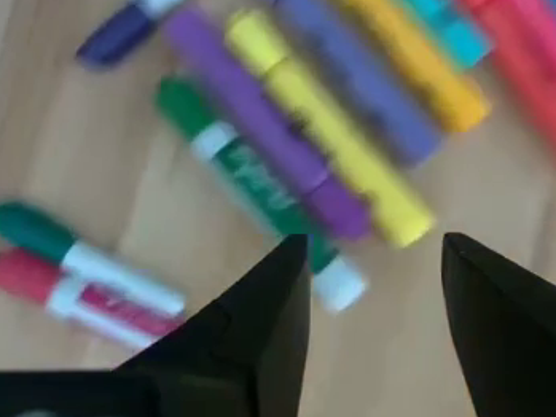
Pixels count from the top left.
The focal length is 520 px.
[request] Would you say the long yellow marker near <400, 215> is to the right of my fingertips?
[reply] Yes.
[request] What is the camera-frame offset (left/right, up/down, forward/back) of the long yellow marker near <400, 215> relative to the pale purple marker near <295, 159>? Use cm. Count right and down and forward as positive.
[reply] [4.4, 2.3, 0.4]
